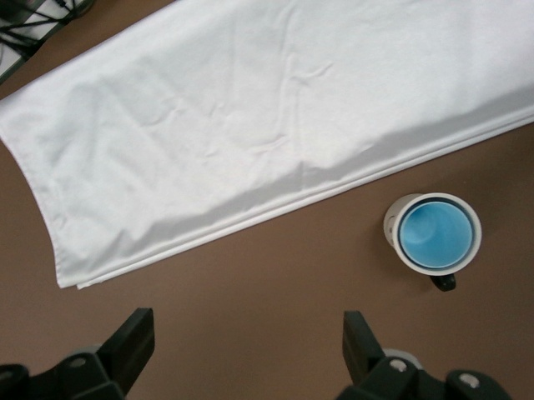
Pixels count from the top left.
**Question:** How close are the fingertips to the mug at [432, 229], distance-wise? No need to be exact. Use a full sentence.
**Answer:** The Euclidean distance from the gripper fingertips to the mug at [432, 229] is 35 cm.

